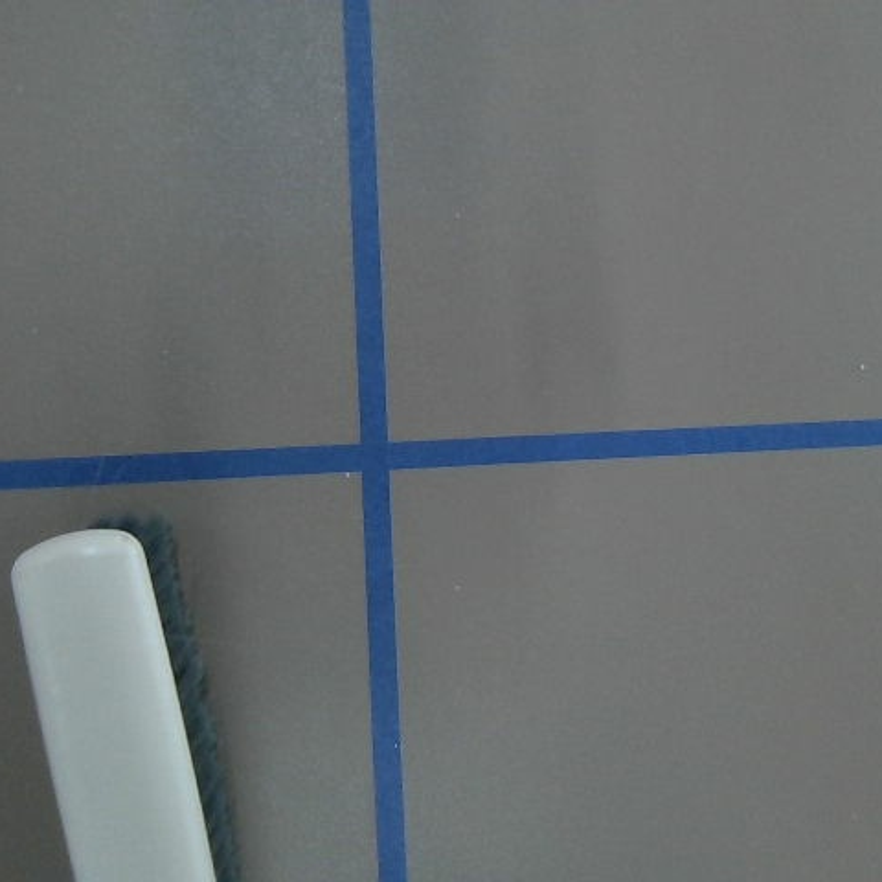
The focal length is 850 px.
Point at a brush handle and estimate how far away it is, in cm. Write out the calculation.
Pixel: (101, 678)
Edges: (43, 728), (176, 699)
Size in the image = sqrt((176 - 43)^2 + (728 - 699)^2) = 136 px
Physical size ≈ 3.7 cm
Depth = focal length * physical size / size in the image = 850 * 3.7 / 136 = 23.1 cm
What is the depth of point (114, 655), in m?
0.240
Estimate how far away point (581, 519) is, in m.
0.306
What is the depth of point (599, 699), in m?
0.305
